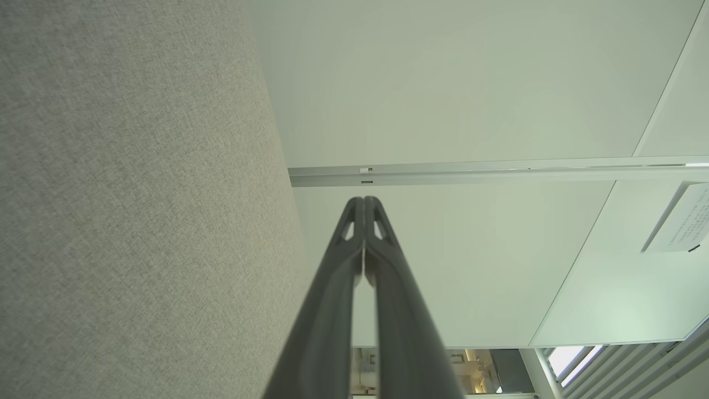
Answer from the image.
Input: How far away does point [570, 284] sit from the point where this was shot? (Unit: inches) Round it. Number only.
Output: 42
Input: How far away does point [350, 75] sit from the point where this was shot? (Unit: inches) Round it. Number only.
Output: 26
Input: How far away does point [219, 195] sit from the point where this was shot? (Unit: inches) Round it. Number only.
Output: 10
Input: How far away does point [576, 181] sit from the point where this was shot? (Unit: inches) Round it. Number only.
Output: 31
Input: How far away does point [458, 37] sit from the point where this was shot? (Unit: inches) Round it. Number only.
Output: 24
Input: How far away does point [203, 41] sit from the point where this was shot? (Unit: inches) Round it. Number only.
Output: 9
